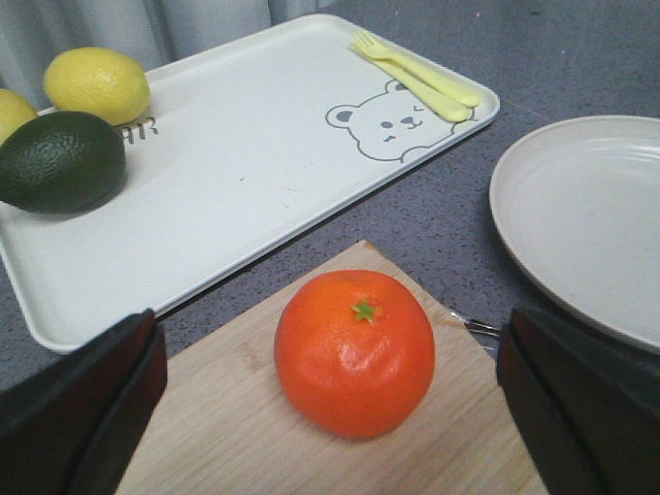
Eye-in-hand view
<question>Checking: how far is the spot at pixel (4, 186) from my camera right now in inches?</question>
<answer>12.7in.</answer>
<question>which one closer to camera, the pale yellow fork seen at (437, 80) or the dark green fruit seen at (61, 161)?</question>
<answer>The dark green fruit.</answer>
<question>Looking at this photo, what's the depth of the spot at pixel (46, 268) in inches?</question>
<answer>12.8in.</answer>
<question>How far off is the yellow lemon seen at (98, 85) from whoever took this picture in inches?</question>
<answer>15.3in.</answer>
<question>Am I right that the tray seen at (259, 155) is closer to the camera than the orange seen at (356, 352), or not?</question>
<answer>No.</answer>
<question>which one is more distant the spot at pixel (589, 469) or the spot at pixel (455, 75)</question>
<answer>The spot at pixel (455, 75).</answer>
